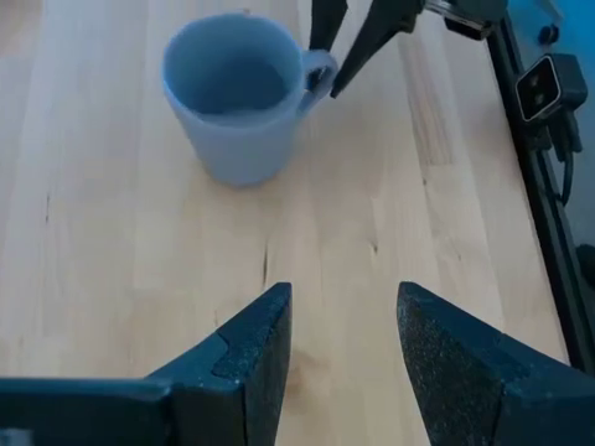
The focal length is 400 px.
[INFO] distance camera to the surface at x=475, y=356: 65 millimeters
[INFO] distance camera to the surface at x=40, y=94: 340 millimeters
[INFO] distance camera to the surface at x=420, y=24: 402 millimeters
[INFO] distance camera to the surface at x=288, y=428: 274 millimeters
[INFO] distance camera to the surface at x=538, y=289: 323 millimeters
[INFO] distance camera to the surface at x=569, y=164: 333 millimeters
